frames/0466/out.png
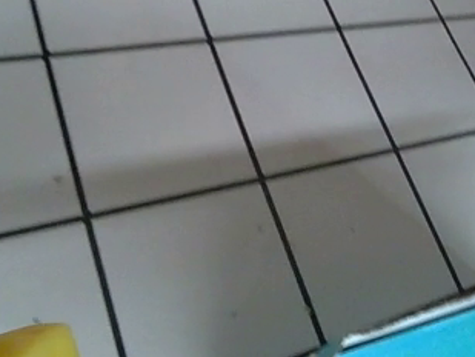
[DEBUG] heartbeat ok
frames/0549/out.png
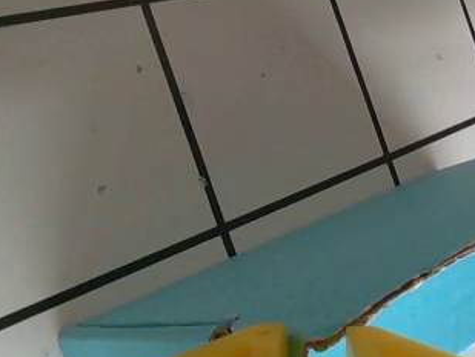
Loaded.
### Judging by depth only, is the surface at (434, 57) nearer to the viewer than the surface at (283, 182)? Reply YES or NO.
NO.

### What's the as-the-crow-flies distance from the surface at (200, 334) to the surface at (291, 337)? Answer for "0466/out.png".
Looks like 0.048 m.

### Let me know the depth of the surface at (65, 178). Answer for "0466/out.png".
Close to 0.326 m.

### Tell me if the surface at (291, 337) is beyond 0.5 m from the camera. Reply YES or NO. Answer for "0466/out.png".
NO.

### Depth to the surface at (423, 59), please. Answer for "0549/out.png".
0.326 m from the camera.

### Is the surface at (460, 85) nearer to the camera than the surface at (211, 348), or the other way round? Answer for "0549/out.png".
The surface at (211, 348) is closer.

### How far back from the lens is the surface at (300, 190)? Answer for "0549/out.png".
0.276 m from the camera.

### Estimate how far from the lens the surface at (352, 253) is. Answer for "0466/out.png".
Looks like 0.355 m.

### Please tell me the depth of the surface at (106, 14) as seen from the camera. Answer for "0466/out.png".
0.377 m from the camera.

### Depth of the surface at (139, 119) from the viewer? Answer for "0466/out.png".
0.353 m.

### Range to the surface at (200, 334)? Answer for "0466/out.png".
About 0.312 m from the camera.

